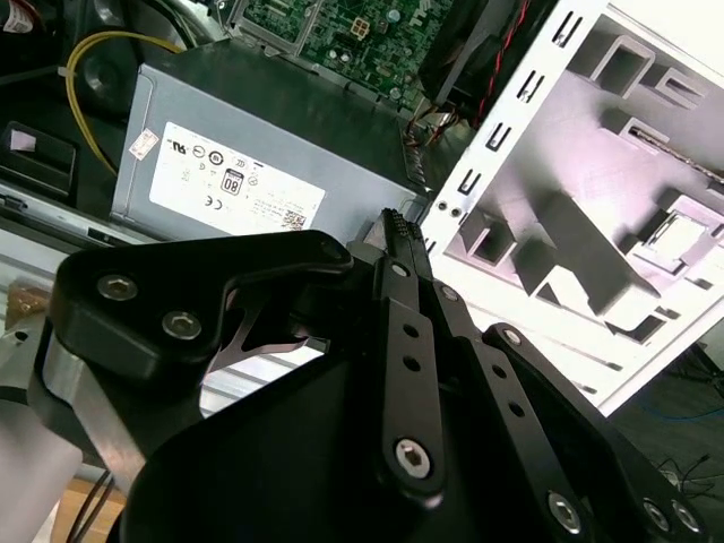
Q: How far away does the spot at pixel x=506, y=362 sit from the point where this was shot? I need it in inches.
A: about 4.0 inches
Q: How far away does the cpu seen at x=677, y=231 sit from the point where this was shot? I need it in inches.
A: about 14.5 inches
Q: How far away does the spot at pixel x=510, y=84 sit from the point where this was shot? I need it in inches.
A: about 6.7 inches
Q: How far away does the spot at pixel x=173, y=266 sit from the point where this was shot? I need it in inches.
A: about 3.4 inches
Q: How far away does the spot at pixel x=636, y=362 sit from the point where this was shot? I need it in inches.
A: about 18.7 inches
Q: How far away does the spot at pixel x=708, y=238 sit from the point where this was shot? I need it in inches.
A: about 15.0 inches
